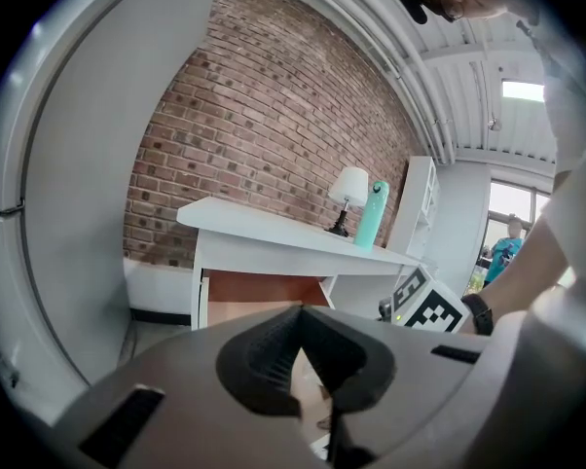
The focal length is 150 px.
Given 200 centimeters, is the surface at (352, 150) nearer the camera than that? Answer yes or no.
Yes.

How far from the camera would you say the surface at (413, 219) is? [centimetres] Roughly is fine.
128 centimeters.

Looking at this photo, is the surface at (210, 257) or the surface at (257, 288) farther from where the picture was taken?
The surface at (257, 288).

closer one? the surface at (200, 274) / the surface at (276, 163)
The surface at (200, 274).

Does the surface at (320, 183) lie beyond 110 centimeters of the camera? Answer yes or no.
No.

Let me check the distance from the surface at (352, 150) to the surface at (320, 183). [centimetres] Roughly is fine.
41 centimeters.

